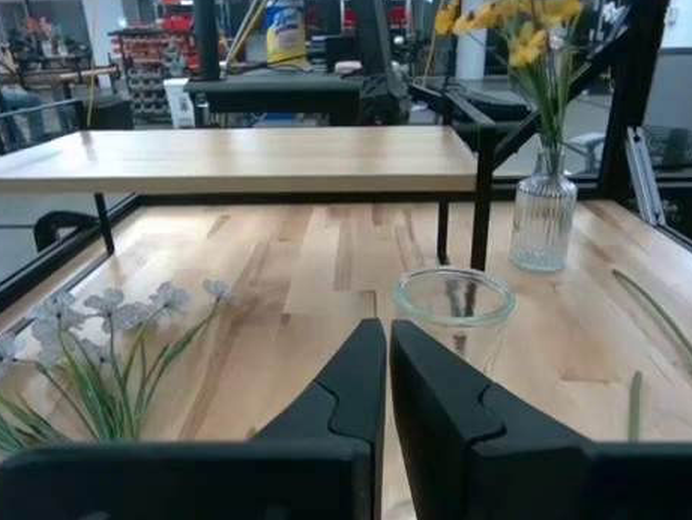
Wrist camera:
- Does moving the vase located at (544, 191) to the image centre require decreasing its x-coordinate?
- Yes
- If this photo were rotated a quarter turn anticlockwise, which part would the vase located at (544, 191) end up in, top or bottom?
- Top
